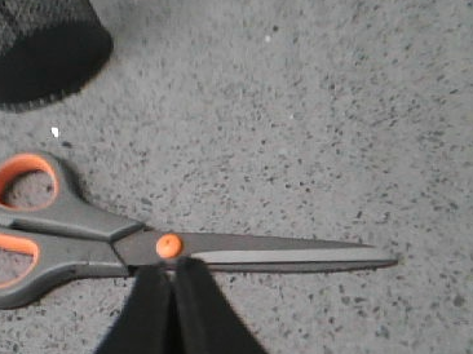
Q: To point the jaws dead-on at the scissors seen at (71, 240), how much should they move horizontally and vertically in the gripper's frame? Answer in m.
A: The gripper should go 0.041 m left and 0.059 m down.
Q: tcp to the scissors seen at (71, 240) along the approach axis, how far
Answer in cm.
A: About 12.8 cm along the axis.
